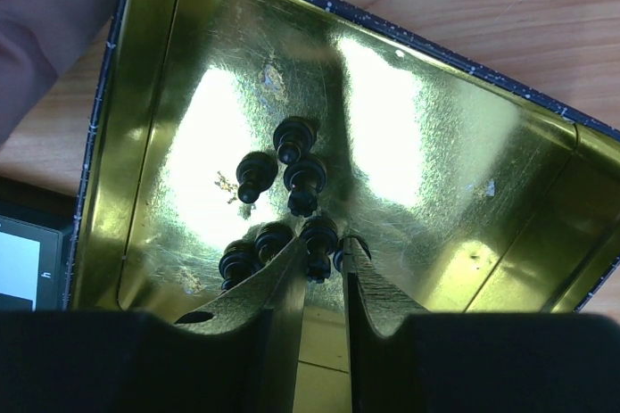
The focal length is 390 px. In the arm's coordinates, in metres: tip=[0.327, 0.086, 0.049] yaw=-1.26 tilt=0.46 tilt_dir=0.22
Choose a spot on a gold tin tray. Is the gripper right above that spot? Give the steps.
Gold tin tray: at (502, 196)
Where the gripper would land: (324, 221)
Gap right in the image ≈ 0.081 m
Gap up in the image ≈ 0.009 m
Image right, in the arm's axes = (cos(yaw), sin(yaw)) = (cos(-1.26), sin(-1.26)) = (0.306, -0.952)
Image up, in the arm's axes = (-sin(yaw), cos(yaw)) = (0.952, 0.306)
Move = gap right * image right + gap up * image up = 0.081 * (0.306, -0.952) + 0.009 * (0.952, 0.306) = (0.033, -0.074) m
Target = tip + move = (0.327, 0.086) + (0.033, -0.074) = (0.360, 0.012) m
Distance to move = sqrt(0.033^2 + (-0.074)^2) = 0.081 m
Lined up (within 0.02 m)? 0.081 >= 0.02, so no
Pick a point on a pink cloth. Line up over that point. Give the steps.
Pink cloth: at (35, 24)
Where the gripper would land: (324, 221)
Gap right in the image ≈ -0.069 m
Gap up in the image ≈ 0.078 m
Image right, in the arm's axes = (cos(yaw), sin(yaw)) = (cos(-1.26), sin(-1.26)) = (0.306, -0.952)
Image up, in the arm's axes = (-sin(yaw), cos(yaw)) = (0.952, 0.306)
Move = gap right * image right + gap up * image up = -0.069 * (0.306, -0.952) + 0.078 * (0.952, 0.306) = (0.053, 0.090) m
Target = tip + move = (0.327, 0.086) + (0.053, 0.090) = (0.380, 0.176) m
Distance to move = sqrt(0.053^2 + 0.090^2) = 0.104 m
Lined up to begin with (within 0.02 m)? 0.104 >= 0.02, so no
